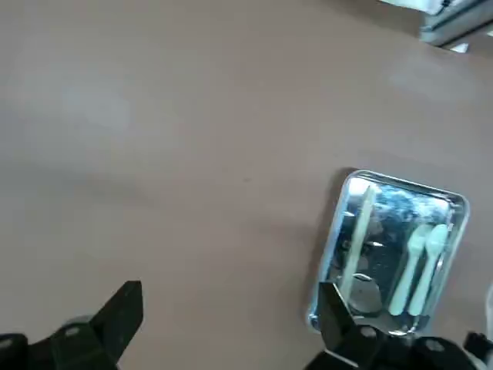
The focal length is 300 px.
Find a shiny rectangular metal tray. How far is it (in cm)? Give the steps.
Position in the image: (406, 204)
Endpoints: (326, 244), (446, 279)
Apparent size = sqrt((446 - 326)^2 + (279 - 244)^2) = 125 px
True size ≈ 20.2 cm
Distance = focal length * true size / apparent size = 300 * 20.2 / 125 = 48.5 cm
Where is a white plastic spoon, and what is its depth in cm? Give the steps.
Position in the image: (437, 238)
Endpoints: (410, 314), (441, 224)
Apparent size = sqrt((441 - 410)^2 + (314 - 224)^2) = 95 px
True size ≈ 15.6 cm
Distance = focal length * true size / apparent size = 300 * 15.6 / 95 = 49.3 cm
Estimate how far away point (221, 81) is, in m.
0.432
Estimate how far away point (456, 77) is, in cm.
45.0
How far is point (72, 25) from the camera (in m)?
0.411
